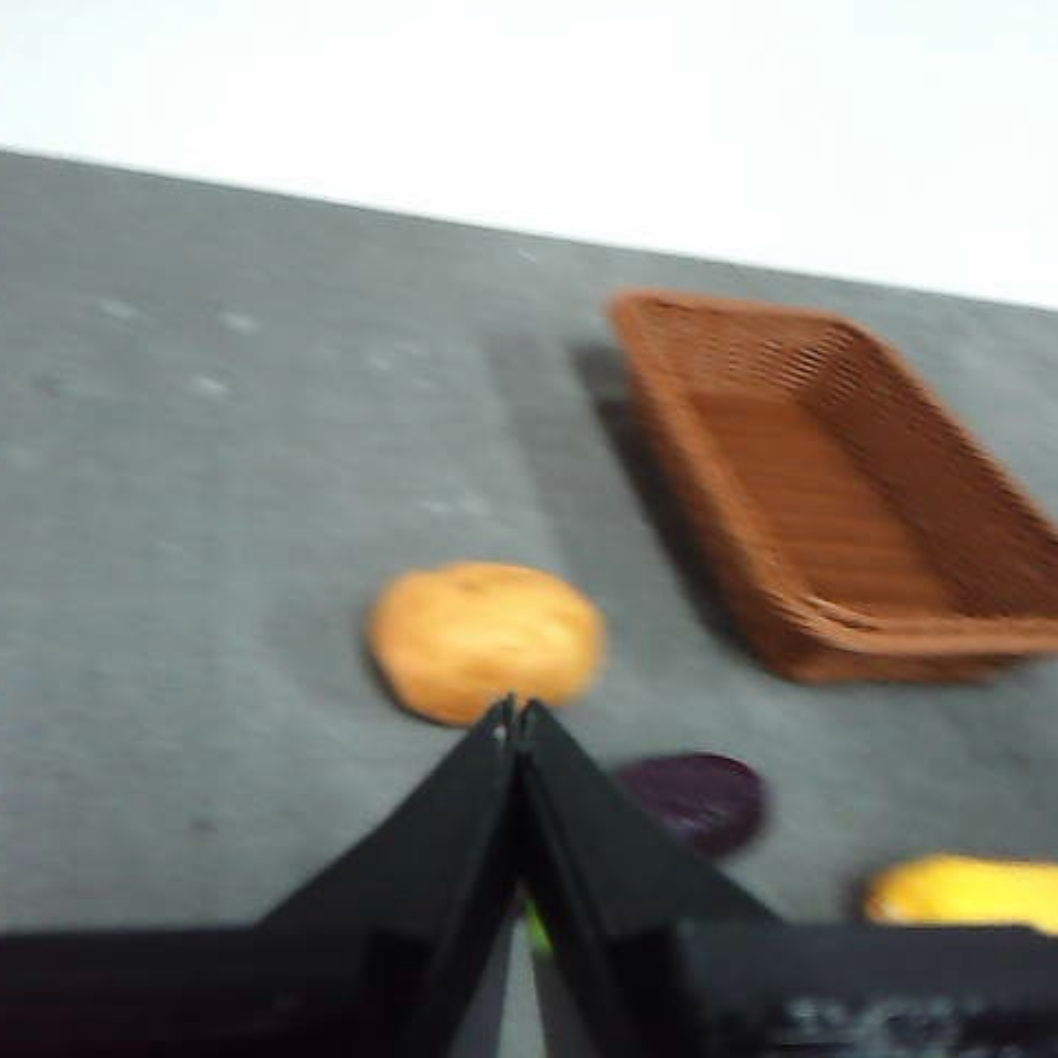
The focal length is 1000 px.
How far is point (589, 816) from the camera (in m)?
0.096
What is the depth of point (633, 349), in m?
0.547
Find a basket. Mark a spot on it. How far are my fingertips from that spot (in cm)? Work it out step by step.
Where the fingertips would meet: at (516, 733), depth ≈ 13.3 cm
Basket: at (876, 549), depth ≈ 56.2 cm
Ahead = object depth − fingertip depth = 56.2 − 13.3 = 42.9 cm
Right of the fingertips ≈ 20.1 cm
Down from the fingertips ≈ -1.6 cm
Total distance = √(ahead² + right² + down²) = √(42.9² + 20.1² + (-1.6)²) = 47.4 cm
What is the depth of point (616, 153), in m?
0.764
